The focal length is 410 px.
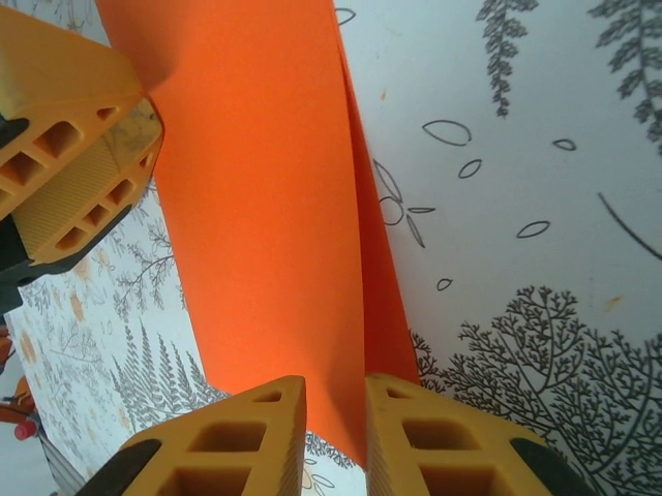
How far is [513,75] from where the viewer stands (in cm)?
6.7

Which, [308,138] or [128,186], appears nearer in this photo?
[308,138]

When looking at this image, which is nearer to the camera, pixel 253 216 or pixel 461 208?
pixel 461 208

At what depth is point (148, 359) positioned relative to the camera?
8.30 inches

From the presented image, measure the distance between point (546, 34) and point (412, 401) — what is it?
0.217ft

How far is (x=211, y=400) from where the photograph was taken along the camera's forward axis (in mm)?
174

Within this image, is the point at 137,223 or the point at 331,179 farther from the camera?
the point at 137,223

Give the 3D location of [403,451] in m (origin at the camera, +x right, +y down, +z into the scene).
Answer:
(0.011, 0.031, 0.062)

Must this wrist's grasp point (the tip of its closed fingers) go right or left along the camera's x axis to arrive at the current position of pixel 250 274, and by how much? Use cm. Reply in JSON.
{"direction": "left", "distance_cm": 2.6}

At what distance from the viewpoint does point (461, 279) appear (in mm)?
82

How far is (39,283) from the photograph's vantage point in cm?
32.8

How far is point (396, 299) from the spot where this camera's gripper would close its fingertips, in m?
0.03

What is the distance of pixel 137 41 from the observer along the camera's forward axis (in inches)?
5.40

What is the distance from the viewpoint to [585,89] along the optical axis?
6.1cm

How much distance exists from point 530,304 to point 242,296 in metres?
0.09

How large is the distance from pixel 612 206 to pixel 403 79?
0.04m

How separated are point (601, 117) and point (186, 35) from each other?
0.11 metres

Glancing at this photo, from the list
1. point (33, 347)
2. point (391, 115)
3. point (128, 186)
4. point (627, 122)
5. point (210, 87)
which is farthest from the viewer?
point (33, 347)

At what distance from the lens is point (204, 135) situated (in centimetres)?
12.6

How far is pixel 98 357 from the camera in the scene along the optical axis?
0.27m

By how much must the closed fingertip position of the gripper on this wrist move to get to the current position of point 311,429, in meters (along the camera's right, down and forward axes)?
(-0.007, 0.022, 0.032)

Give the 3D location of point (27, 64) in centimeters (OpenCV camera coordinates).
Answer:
(-7.2, -4.3, 9.5)

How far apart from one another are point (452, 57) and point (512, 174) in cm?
2.3

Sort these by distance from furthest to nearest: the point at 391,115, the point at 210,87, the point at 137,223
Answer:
the point at 137,223 → the point at 210,87 → the point at 391,115

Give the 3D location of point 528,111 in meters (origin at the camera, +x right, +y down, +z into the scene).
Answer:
(0.032, -0.022, 0.067)

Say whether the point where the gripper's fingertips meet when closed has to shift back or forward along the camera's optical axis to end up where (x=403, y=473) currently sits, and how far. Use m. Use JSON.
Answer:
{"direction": "back", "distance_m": 0.037}
